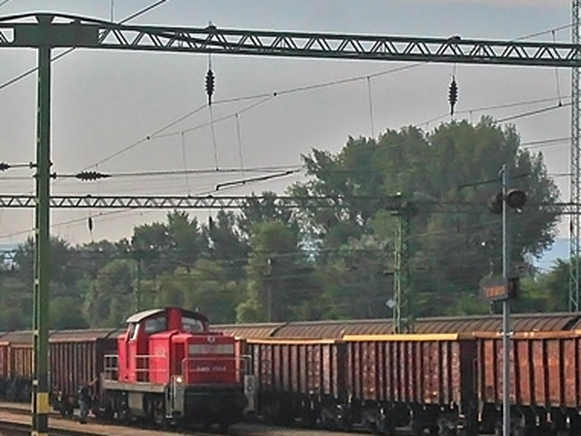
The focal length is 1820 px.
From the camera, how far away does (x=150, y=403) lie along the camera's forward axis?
54.4m

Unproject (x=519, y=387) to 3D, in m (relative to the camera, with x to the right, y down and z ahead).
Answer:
(5.38, 4.00, 42.40)

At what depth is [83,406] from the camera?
61444mm

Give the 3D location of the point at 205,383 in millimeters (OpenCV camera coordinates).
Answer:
(-2370, 4597, 50567)

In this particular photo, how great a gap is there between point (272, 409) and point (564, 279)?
2371 cm

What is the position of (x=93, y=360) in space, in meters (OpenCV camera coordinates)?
(-6.54, 4.76, 60.97)

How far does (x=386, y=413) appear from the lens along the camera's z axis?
5089 cm

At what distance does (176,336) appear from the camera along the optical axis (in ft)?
167

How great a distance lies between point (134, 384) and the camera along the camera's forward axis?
55357mm

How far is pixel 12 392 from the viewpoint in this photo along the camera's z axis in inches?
2977

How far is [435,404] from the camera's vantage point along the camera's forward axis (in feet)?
152

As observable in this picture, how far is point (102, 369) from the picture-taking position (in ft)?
196

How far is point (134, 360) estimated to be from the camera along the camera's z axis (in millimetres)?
55242

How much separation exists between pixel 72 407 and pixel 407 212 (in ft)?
51.7

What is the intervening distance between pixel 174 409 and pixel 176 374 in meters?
1.02
